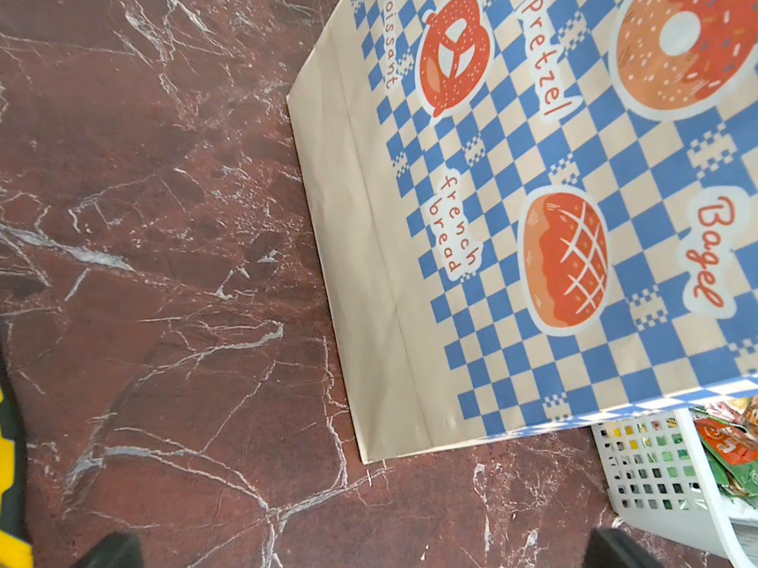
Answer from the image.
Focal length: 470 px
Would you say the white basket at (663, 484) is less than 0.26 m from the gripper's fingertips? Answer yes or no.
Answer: no
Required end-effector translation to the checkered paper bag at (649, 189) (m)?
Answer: right by 0.097, up by 0.043, forward by 0.093
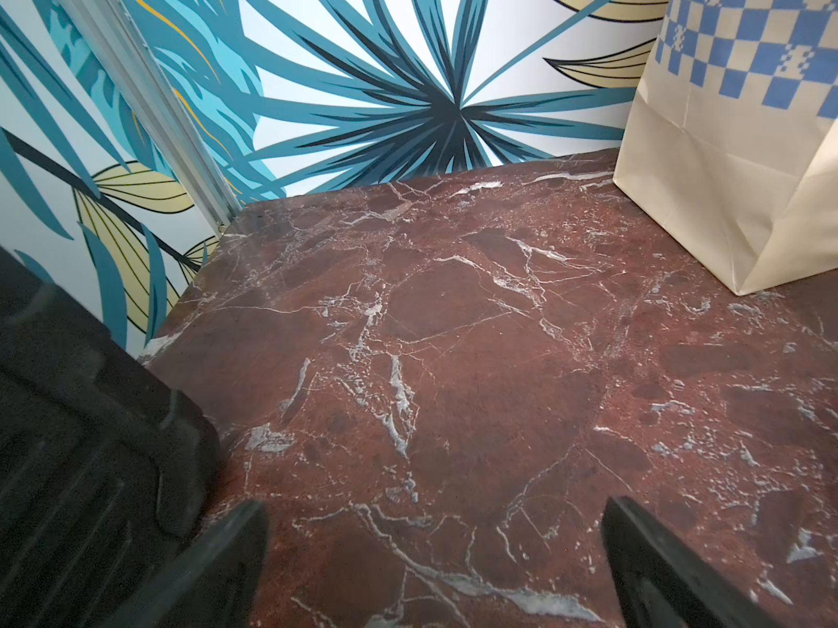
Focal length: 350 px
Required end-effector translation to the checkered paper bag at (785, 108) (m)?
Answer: right by 0.169, up by 0.094, forward by 0.130
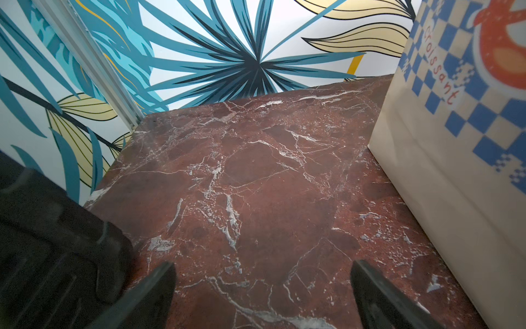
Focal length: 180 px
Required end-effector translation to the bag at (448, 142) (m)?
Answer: right by 0.126, up by 0.044, forward by 0.055
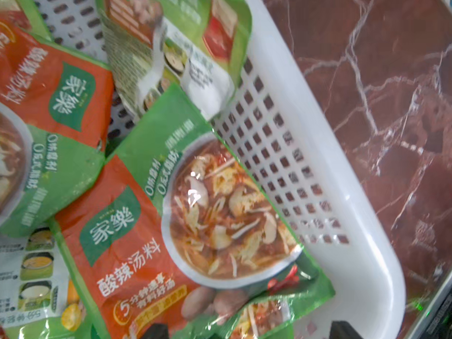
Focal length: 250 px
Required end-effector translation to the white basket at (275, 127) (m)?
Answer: right by 0.015, up by 0.055, forward by 0.079
